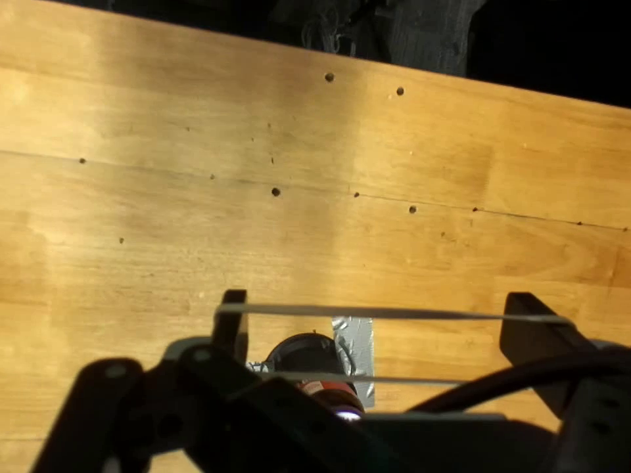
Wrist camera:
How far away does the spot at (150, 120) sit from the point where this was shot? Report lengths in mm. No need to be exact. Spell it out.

four hundred seventy-four millimetres

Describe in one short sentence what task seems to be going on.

A robot gripper seems to be reaching toward or handling a dark, bottle-like object on a wooden table.

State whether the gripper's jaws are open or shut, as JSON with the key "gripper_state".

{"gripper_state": "open"}

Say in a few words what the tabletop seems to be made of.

Light brown wood planks

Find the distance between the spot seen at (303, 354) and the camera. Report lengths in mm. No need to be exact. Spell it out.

five hundred thirty-two millimetres

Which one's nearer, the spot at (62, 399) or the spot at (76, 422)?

the spot at (76, 422)

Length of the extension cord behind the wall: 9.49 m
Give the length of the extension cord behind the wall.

9.49 m

